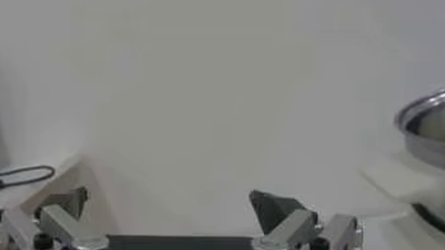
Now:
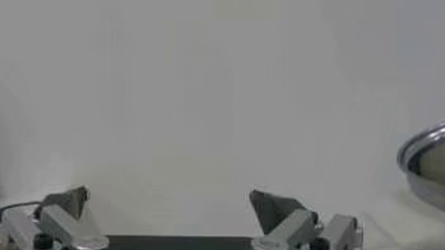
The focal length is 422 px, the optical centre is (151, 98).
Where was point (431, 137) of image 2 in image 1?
[431, 101]
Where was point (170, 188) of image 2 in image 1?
[174, 155]
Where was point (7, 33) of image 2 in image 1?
[14, 2]
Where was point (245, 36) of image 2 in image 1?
[251, 5]
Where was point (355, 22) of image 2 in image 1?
out of view
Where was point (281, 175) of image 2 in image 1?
[283, 143]
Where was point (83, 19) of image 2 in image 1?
out of view
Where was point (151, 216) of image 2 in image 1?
[155, 182]
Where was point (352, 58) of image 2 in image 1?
[357, 27]
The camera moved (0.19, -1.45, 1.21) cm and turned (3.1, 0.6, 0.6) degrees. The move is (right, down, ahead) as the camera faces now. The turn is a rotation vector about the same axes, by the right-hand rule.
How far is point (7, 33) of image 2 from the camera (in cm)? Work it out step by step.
Same point in image 1: (14, 2)
Lens distortion: small
With the camera's turn undone = (14, 2) rotated by (-3.1, -0.6, -0.6) degrees = (10, 27)
Disparity in y = 27 - 33 = -6 px, too small to triangulate
Depth by eye ≈ 82.3 cm
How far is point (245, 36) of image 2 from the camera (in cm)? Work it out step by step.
Same point in image 1: (251, 5)
Lens distortion: small
With the camera's turn undone = (251, 5) rotated by (-3.1, -0.6, -0.6) degrees = (244, 28)
Disparity in y = 28 - 36 = -8 px, too small to triangulate
Depth by eye ≈ 69.0 cm
